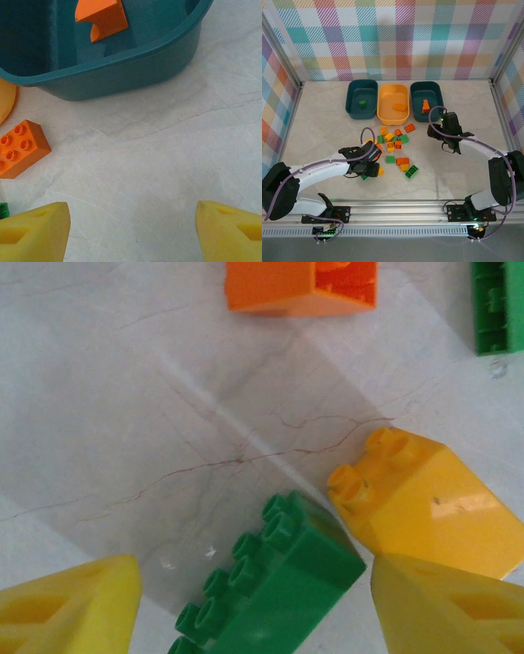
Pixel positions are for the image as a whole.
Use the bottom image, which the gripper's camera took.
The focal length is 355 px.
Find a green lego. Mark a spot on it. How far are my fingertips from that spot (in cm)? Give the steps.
Where the fingertips would meet: at (256, 573), depth ≈ 9.3 cm
Green lego: at (273, 582), depth ≈ 9.2 cm
Forward = object depth − fingertip depth = 9.2 − 9.3 = -0.1 cm
Right of the fingertips ≈ 0.4 cm
Down from the fingertips ≈ 0.2 cm
Total distance = √(forward² + right² + down²) = √((-0.1)² + 0.4² + 0.2²) = 0.5 cm
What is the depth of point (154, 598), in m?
0.12
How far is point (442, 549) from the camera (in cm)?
9.1
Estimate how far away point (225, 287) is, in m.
0.10
